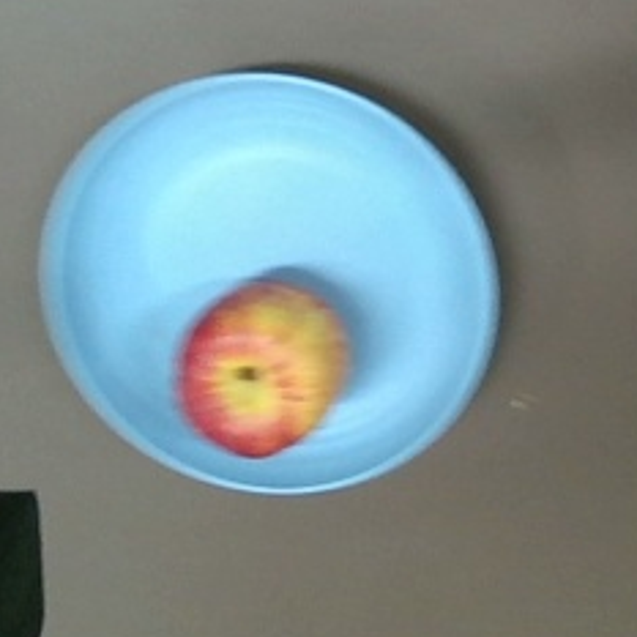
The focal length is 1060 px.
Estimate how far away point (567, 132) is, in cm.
46.5
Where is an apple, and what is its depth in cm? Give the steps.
Pixel: (263, 364)
Edges: (214, 440), (312, 292)
Apparent size = √((312 - 214)² + (440 - 292)²) = 178 px
Real size ≈ 7.4 cm
Distance = focal length × real size / apparent size = 1060 × 7.4 / 178 = 44.1 cm
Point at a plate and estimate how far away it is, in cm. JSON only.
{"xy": [225, 192], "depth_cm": 47.8}
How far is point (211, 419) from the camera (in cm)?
44.2
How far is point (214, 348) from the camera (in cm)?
43.8
